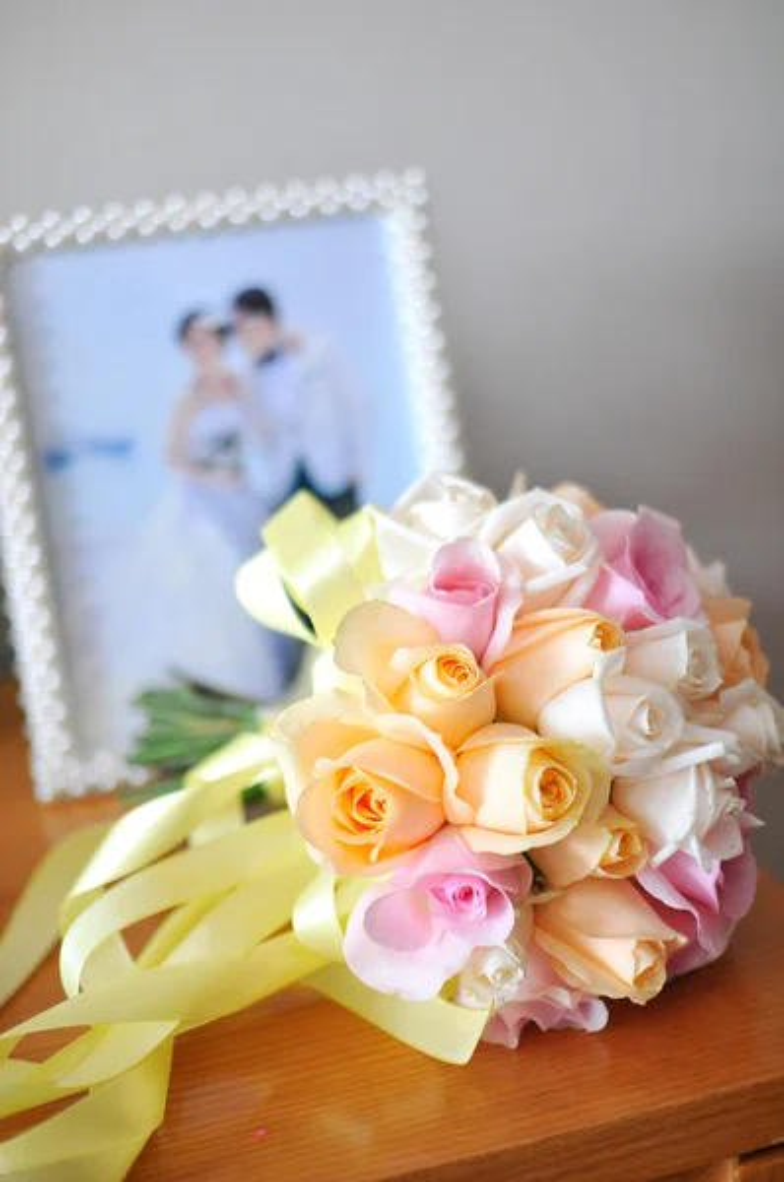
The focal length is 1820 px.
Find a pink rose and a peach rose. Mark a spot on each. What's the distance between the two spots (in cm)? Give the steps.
Pink rose: at (434, 917), depth ≈ 50.8 cm
Peach rose: at (361, 781), depth ≈ 50.8 cm
Difference in the image plane ≈ 4.3 cm
Depth difference = 50.8 - 50.8 = 0.0 cm
Total distance = √(difference in the image plane² + depth difference²) = √(4.3² + 0.0²) = 4.3 cm
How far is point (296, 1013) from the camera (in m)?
0.564
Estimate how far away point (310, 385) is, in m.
0.735
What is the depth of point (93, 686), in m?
0.719
